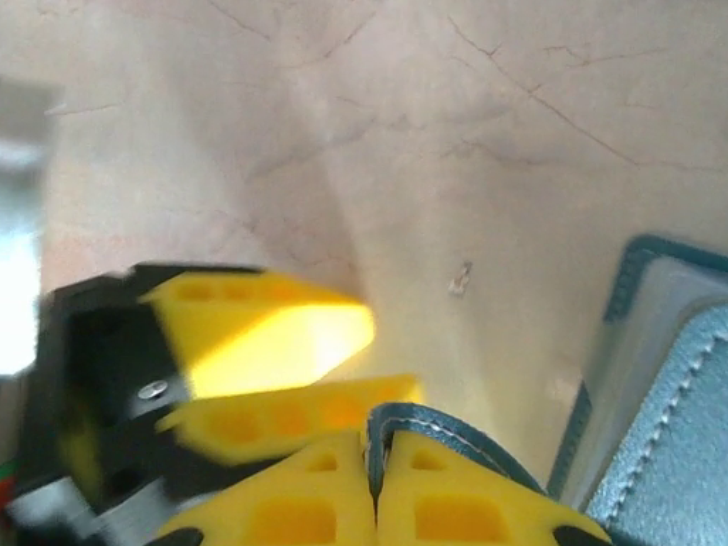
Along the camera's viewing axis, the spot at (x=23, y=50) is 318 millimeters out.
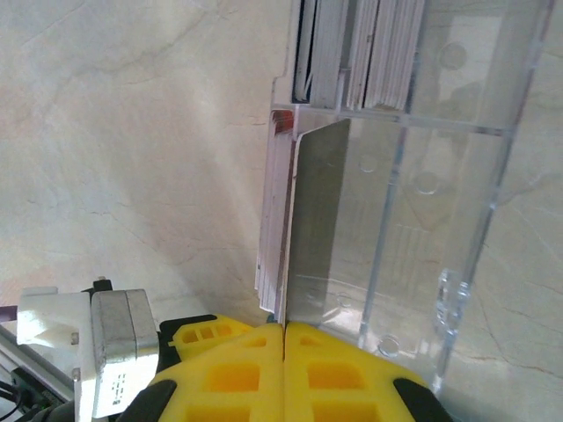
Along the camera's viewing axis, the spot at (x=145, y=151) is 263 millimeters out.
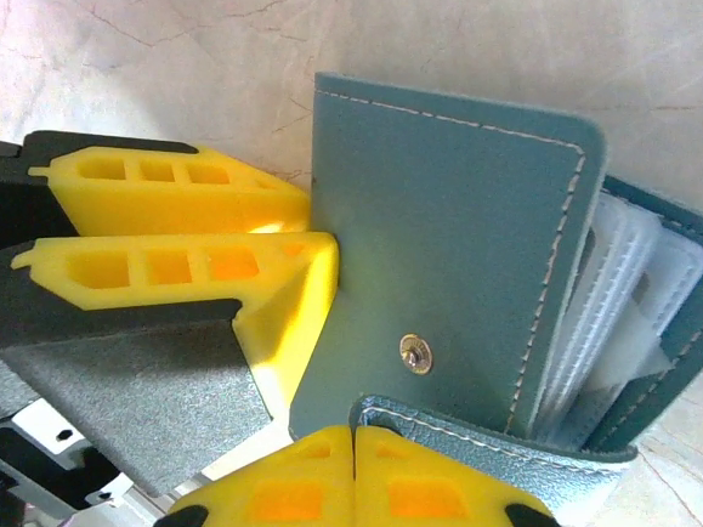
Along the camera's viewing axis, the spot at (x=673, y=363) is 86 millimeters out.
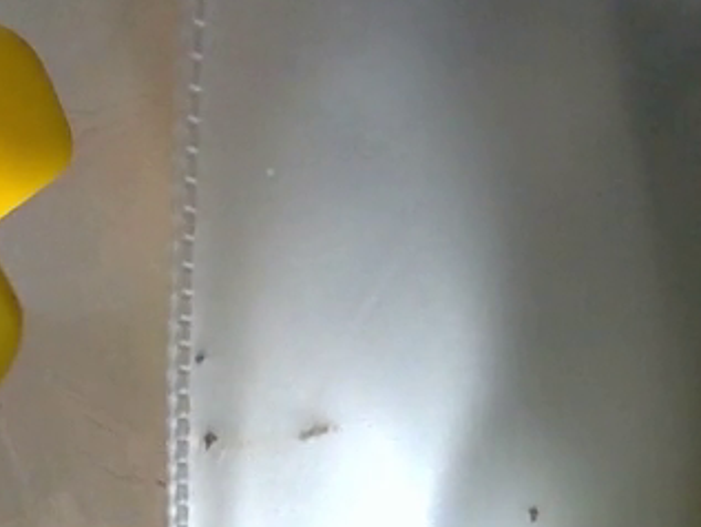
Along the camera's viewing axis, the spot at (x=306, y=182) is 76 millimeters out.
